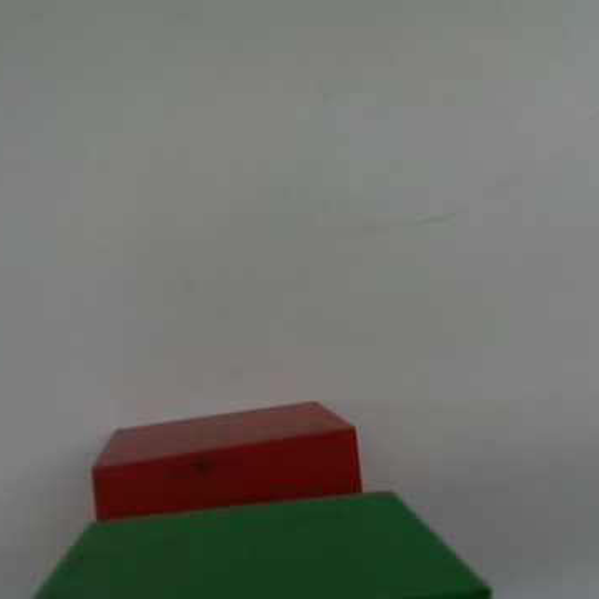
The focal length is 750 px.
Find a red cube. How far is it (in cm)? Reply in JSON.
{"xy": [225, 461], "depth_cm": 16.4}
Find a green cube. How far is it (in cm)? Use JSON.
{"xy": [263, 549], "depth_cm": 13.7}
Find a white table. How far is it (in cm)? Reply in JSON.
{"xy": [483, 250], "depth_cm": 19.4}
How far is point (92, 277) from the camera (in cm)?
18.9
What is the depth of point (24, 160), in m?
0.184
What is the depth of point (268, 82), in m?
0.187
